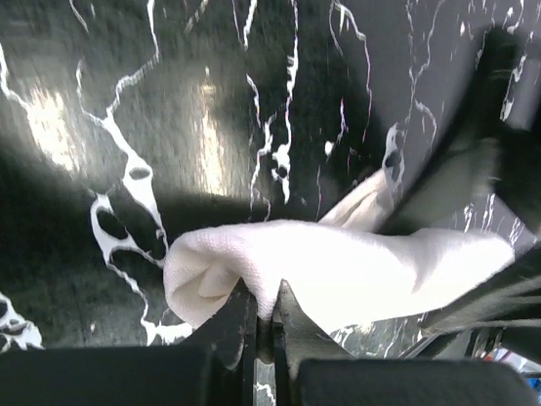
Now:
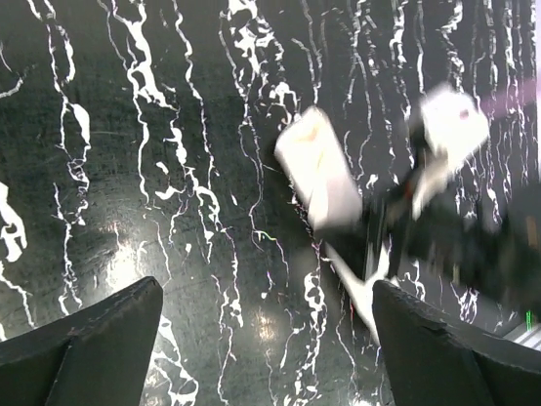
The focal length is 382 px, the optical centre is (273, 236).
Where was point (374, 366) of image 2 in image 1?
hidden
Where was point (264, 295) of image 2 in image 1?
[329, 147]
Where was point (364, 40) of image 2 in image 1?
out of view
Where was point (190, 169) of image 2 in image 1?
out of view
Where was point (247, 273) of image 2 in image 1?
[310, 95]
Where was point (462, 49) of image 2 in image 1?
out of view
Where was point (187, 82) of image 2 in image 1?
out of view
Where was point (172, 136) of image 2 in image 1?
out of view
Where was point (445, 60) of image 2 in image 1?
out of view
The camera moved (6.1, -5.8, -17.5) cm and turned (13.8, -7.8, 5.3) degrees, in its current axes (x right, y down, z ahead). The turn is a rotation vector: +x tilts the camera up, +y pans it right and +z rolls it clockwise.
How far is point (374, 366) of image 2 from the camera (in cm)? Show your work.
Same point in image 1: hidden, so can't triangulate
Depth by eye ≈ 46.5 cm
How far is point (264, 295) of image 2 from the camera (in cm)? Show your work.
Same point in image 1: (329, 147)
Lens distortion: small
Corrected for the turn = (329, 147) rotated by (-13.8, 7.8, -5.3) degrees = (377, 232)
Parallax in x = 377 - 264 = 113 px
Pixels from centre = 377 - 273 = 104 px
Depth = (focal length * move right - pixels from centre * move ahead) / parallax = (382 * 6.1 - 104 * (-17.5)) / 113 = (2330.2 - (-1820)) / 113 = 4150.2 / 113 = 36.7 cm
